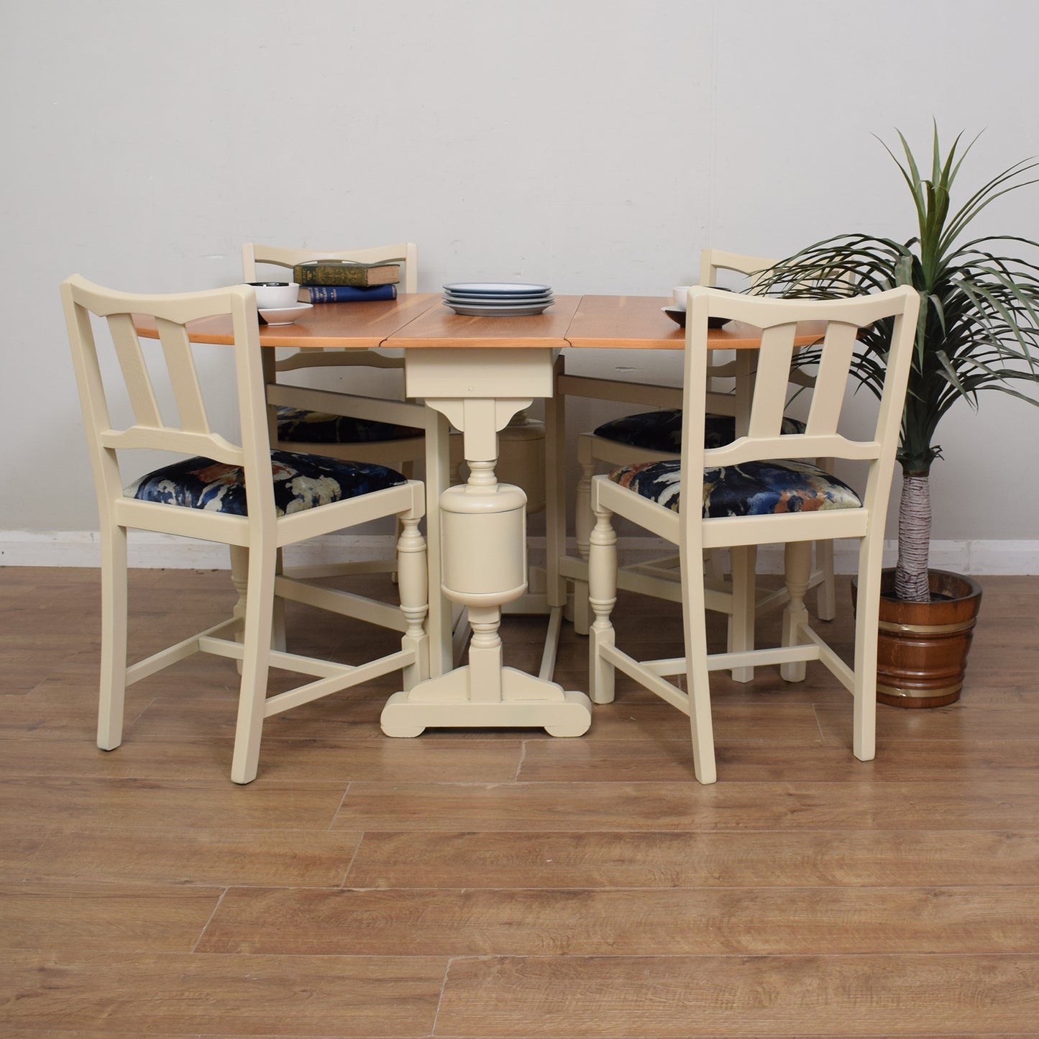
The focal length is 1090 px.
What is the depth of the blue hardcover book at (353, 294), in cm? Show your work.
Endpoints: (298, 295), (397, 293)
Physical size: about 24.0 cm
Size in the image = sqrt((397 - 298)^2 + (295 - 293)^2) = 99 px
Depth = focal length * physical size / size in the image = 1090 * 24.0 / 99 = 264.2 cm
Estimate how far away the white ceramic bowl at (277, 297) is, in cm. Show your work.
Endpoints: (250, 286), (299, 286)
Physical size: about 10.1 cm
Size in the image = 299 - 250 = 49 px
Depth = focal length * physical size / size in the image = 1090 * 10.1 / 49 = 224.7 cm
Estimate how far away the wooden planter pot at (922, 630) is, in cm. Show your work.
Endpoints: (929, 569), (929, 707)
Physical size: about 30.3 cm
Size in the image = 707 - 569 = 138 px
Depth = focal length * physical size / size in the image = 1090 * 30.3 / 138 = 239.3 cm
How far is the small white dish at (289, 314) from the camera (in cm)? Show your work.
Endpoints: (258, 314), (314, 306)
Physical size: about 11.5 cm
Size in the image = sqrt((314 - 258)^2 + (314 - 306)^2) = 57 px
Depth = focal length * physical size / size in the image = 1090 * 11.5 / 57 = 219.9 cm
